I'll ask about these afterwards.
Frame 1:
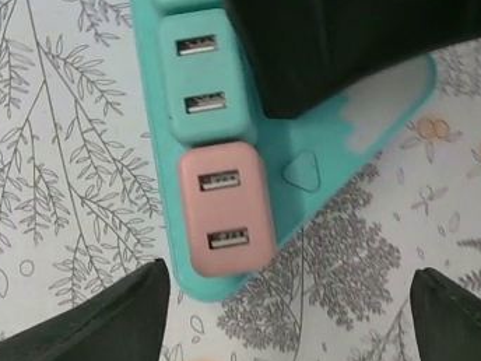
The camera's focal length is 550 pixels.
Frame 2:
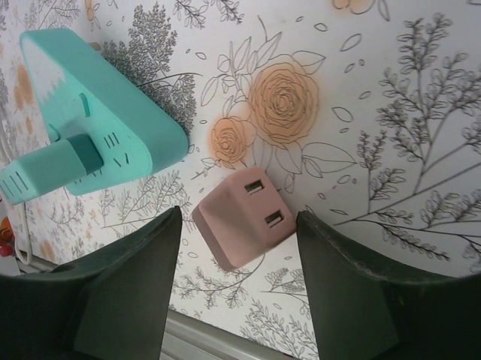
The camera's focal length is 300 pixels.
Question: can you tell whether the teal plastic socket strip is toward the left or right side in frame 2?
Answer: left

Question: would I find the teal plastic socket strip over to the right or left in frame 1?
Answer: right

